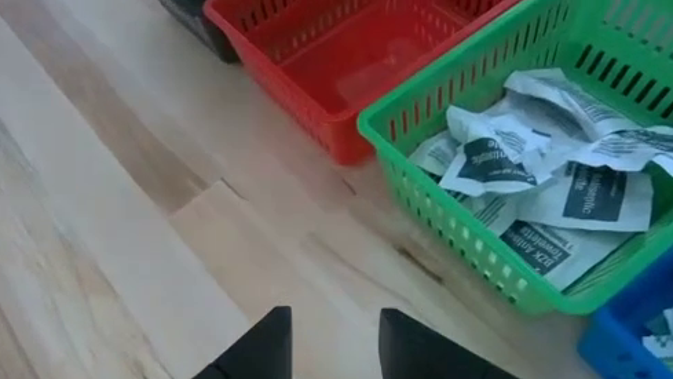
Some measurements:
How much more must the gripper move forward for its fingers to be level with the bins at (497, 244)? 2.0 in
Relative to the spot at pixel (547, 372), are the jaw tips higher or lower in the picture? higher
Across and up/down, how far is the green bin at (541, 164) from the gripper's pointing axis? 3.8 in right, 0.9 in up
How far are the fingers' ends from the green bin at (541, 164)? 5.4 in
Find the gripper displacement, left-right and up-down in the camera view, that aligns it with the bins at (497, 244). 2.4 in right, 0.1 in up
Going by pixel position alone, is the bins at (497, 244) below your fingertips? no
